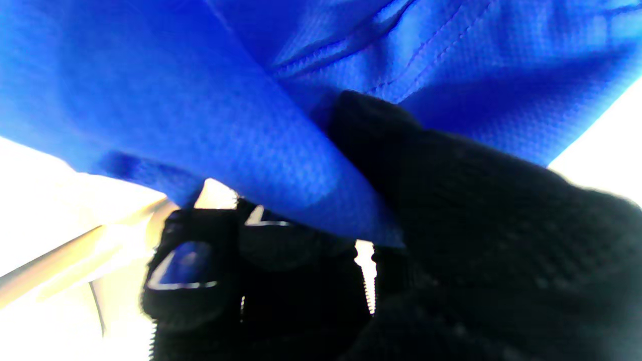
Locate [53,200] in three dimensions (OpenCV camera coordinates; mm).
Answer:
(-290, 22, 296)

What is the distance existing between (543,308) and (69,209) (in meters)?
0.423

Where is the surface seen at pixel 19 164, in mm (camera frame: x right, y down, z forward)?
(-273, -14, 246)

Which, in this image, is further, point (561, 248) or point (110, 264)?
point (110, 264)

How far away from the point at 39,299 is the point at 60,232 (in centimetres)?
7.6

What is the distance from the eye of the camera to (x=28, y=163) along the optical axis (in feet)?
0.818

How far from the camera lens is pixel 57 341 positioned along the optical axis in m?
0.291

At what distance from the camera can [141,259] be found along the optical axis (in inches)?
12.92

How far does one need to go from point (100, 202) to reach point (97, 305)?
115 millimetres

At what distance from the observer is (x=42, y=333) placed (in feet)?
0.954

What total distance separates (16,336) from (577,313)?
1.507 feet

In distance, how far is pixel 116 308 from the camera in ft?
0.997

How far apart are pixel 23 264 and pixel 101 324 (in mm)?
141

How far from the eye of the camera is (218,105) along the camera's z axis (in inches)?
3.14

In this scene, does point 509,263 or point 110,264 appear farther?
point 110,264

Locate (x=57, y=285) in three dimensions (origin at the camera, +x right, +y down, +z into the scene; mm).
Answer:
(-304, 121, 315)

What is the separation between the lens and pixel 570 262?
44 mm

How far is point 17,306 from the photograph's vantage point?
0.982ft

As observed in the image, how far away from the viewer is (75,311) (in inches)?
11.90
